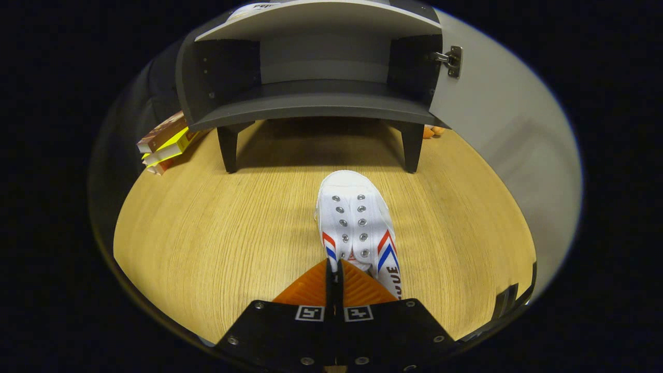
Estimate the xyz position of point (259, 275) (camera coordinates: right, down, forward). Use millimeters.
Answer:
(-82, 102, 149)

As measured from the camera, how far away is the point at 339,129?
13.68 inches

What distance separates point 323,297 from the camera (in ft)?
0.28

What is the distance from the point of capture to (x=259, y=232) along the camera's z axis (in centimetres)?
18.6

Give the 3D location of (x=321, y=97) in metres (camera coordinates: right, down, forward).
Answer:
(-0.019, -0.143, 0.188)

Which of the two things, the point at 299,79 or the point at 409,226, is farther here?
the point at 299,79

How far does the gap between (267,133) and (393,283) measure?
1.305 ft

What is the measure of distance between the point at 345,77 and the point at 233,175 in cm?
36.9

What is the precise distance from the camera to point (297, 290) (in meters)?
0.09

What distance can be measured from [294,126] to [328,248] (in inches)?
13.57

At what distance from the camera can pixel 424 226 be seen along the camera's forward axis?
0.624 feet

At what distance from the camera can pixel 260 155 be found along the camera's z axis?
0.29 meters

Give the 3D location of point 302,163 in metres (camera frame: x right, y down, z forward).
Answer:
(-0.054, -0.056, 0.269)

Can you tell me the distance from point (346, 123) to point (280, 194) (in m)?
0.26

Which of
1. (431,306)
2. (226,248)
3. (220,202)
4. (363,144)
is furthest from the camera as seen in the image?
(363,144)

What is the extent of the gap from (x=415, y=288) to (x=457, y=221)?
4.91 inches

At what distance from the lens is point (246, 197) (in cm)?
22.3

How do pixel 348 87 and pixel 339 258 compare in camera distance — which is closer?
pixel 339 258

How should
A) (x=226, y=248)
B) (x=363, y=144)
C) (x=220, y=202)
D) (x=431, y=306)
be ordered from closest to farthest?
(x=431, y=306) → (x=226, y=248) → (x=220, y=202) → (x=363, y=144)

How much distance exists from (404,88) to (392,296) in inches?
15.05

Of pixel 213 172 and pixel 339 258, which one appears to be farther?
pixel 213 172

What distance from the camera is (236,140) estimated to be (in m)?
0.23

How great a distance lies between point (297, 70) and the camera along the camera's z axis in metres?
0.31
